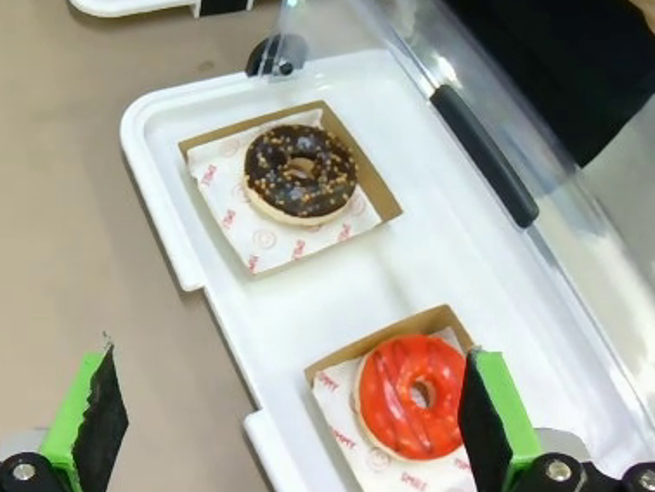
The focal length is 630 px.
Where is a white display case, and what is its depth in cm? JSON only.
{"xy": [517, 278], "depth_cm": 52.1}
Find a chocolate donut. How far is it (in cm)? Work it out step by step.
Location: (302, 174)
Edges: (245, 174), (356, 174)
Size in the image = 356 - 245 = 111 px
Real size: about 9.1 cm
Depth = focal length * real size / size in the image = 630 * 9.1 / 111 = 51.6 cm
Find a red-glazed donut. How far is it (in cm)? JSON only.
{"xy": [421, 364], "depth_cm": 42.5}
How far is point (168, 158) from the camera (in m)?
0.508
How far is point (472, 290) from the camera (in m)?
0.508
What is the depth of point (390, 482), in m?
0.405
